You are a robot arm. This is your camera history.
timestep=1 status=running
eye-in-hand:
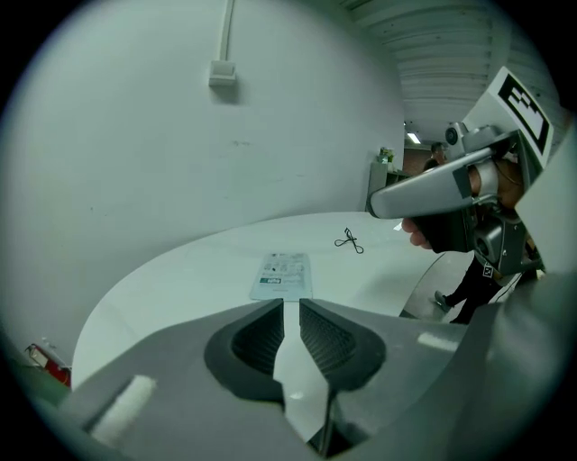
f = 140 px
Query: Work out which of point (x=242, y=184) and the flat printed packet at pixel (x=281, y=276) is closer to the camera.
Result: The flat printed packet at pixel (x=281, y=276) is in front.
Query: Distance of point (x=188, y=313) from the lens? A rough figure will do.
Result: The camera is 186 millimetres from point (x=188, y=313).
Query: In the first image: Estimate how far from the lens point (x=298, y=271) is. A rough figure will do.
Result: Maybe 287 millimetres.
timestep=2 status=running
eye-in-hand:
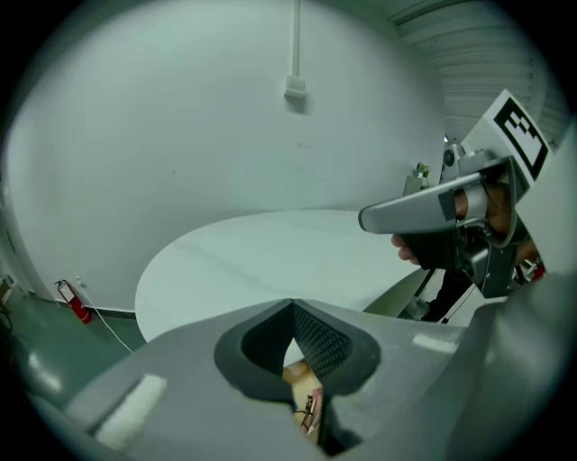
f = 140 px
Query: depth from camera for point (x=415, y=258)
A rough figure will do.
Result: It's roughly 116 millimetres from the lens.
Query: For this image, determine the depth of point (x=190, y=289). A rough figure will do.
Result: Looks like 216 millimetres.
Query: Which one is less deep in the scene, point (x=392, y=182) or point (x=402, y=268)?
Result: point (x=402, y=268)
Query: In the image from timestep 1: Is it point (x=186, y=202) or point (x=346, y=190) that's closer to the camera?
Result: It looks like point (x=186, y=202) is nearer.
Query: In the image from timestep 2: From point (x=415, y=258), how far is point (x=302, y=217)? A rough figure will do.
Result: I'd say 488 millimetres.
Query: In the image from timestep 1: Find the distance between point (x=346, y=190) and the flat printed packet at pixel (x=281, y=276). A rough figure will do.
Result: That's roughly 751 millimetres.
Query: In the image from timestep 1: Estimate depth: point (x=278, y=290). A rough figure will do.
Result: The depth is 241 millimetres.
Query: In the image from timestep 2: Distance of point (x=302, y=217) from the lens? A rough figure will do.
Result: It's roughly 588 millimetres from the lens.
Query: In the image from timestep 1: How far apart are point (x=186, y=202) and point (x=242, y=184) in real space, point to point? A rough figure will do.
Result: 204 millimetres
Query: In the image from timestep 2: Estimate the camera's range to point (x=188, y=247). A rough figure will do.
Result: The camera is 341 millimetres from point (x=188, y=247).
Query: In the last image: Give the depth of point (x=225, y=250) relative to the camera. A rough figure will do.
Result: I'd estimate 345 millimetres.
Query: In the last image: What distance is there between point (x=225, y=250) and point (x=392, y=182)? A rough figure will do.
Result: Best guess: 1128 millimetres.
